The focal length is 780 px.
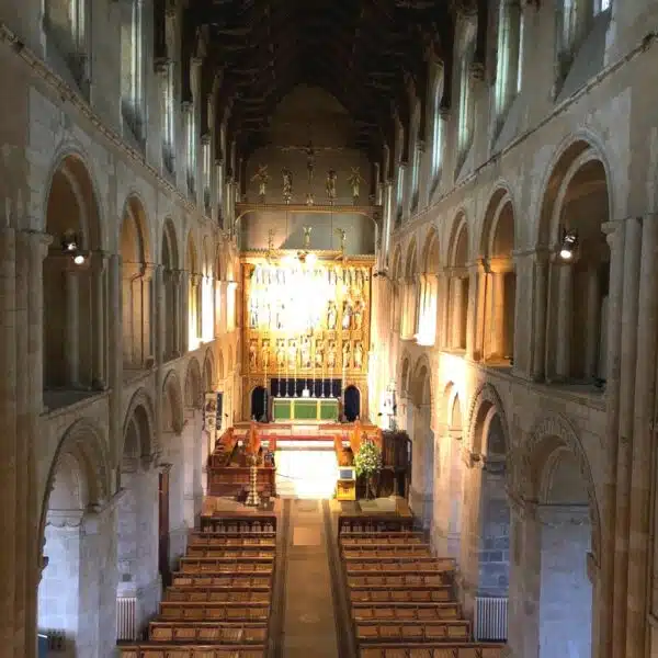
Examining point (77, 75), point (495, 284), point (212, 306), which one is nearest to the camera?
point (77, 75)

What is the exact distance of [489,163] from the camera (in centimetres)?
1587

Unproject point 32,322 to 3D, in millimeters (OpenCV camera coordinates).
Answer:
(-3598, -73, 9477)

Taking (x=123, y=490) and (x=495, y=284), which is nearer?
(x=123, y=490)

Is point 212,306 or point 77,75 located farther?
point 212,306

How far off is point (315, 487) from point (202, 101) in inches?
557

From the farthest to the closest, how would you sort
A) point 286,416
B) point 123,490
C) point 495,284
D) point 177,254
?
point 286,416, point 177,254, point 495,284, point 123,490

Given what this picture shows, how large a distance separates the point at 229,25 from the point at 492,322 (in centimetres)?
1299

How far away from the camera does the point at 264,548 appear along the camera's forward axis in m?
20.7

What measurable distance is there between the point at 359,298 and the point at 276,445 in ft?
27.4

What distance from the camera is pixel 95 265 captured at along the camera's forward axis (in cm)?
1261

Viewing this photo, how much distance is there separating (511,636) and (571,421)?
480 cm

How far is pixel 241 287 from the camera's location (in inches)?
1468

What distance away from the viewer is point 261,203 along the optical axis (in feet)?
122

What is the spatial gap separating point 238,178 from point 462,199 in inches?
797

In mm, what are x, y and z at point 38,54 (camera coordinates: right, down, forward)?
(-3559, -3370, 9586)

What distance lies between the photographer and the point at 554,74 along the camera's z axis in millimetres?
12422

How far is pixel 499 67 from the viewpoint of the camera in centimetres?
1577

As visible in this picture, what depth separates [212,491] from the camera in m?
27.4

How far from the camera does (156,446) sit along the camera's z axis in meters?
16.7

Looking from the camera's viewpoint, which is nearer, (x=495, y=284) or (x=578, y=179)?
(x=578, y=179)

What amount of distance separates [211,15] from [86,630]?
16.1 m

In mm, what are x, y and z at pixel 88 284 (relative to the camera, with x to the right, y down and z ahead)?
(-3911, -722, 12695)
